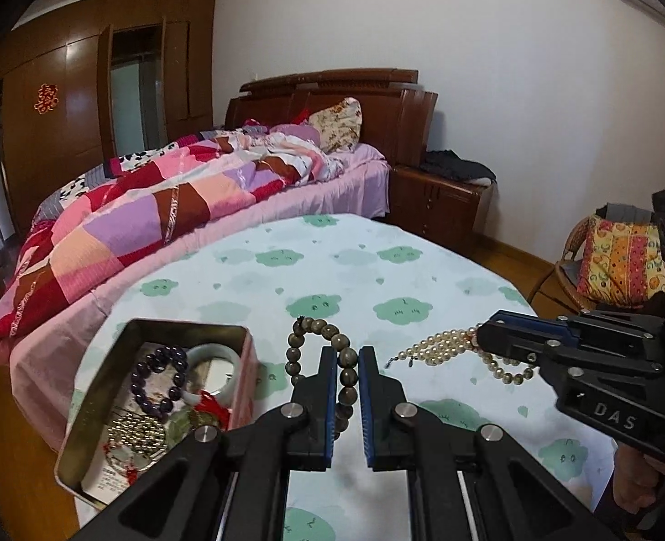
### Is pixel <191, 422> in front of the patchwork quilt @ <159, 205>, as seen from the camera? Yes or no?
Yes

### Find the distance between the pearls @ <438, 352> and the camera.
17.5 cm

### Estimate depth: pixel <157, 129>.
247.5 cm

